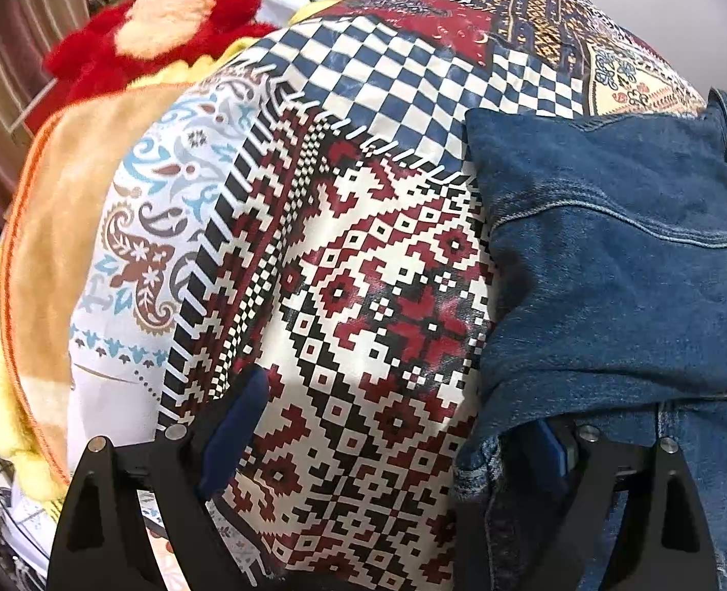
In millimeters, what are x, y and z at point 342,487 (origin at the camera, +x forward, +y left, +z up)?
(111, 9, -79)

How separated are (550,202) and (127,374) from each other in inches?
7.32

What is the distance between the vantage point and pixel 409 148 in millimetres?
165

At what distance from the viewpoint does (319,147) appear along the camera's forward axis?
15.0 cm

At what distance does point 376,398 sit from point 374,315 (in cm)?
3.4

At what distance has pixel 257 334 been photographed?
0.13 meters

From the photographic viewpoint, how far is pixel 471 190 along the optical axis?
160mm

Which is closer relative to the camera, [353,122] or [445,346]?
[445,346]

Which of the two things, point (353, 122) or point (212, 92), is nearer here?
point (212, 92)

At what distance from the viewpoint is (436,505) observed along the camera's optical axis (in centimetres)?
11.0

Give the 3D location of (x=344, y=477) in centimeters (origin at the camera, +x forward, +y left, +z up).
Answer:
(11.2, 0.8, -7.4)

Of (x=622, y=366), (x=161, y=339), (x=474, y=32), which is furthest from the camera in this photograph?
(x=474, y=32)

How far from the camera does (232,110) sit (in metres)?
0.11

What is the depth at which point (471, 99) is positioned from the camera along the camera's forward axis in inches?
6.88

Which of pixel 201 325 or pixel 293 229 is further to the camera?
pixel 293 229

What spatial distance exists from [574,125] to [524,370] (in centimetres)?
16.8

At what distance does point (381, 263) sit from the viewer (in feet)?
0.46

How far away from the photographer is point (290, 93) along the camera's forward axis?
137 mm

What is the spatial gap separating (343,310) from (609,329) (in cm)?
10.6

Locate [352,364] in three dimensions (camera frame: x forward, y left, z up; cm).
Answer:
(12.5, 0.5, -2.8)

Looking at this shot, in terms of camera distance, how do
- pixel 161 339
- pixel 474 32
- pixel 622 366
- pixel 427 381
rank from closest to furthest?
1. pixel 622 366
2. pixel 161 339
3. pixel 427 381
4. pixel 474 32

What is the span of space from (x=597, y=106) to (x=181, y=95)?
29.2cm
